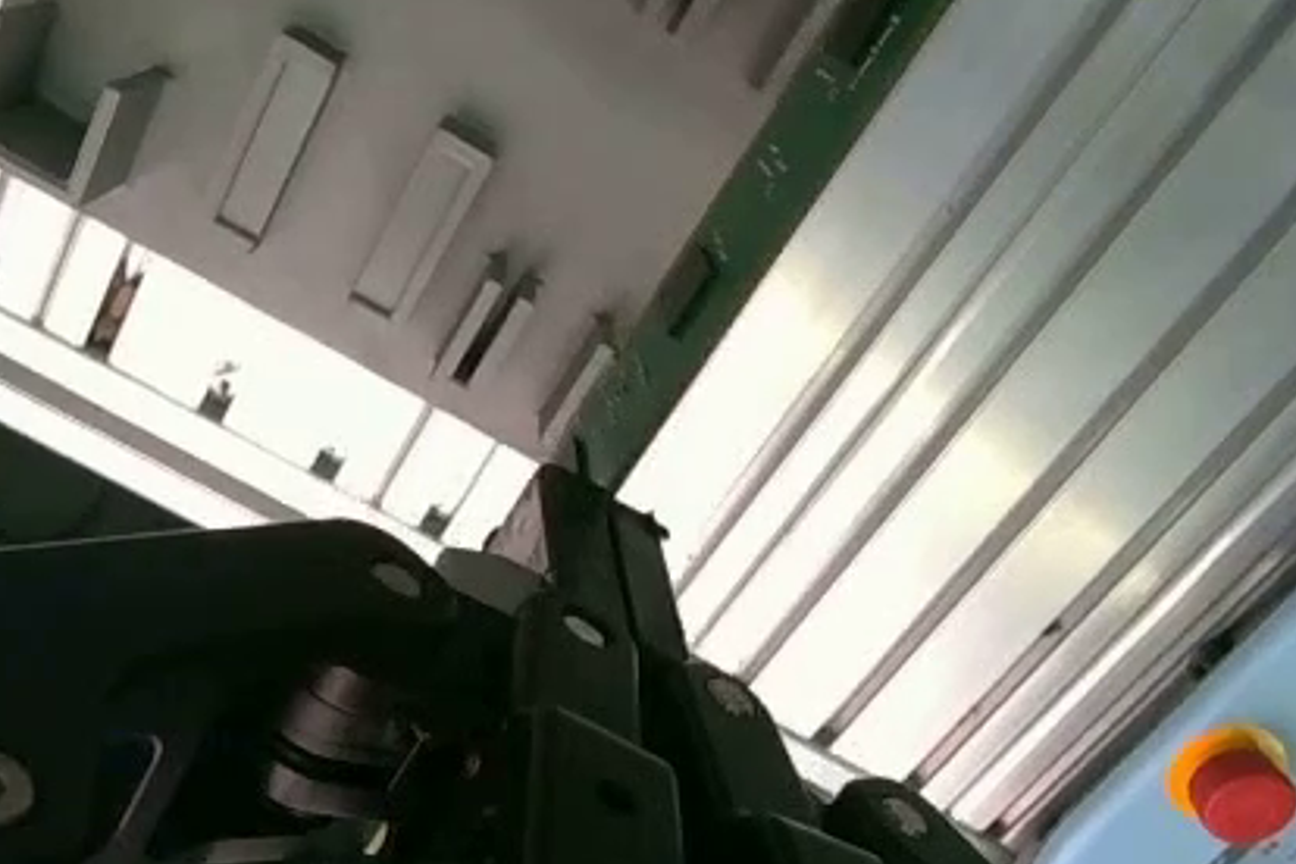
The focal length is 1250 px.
the red button at pixel (1241, 793) - width: 3 centimetres
sensor-to-red button at pixel (1241, 793) distance: 38 centimetres
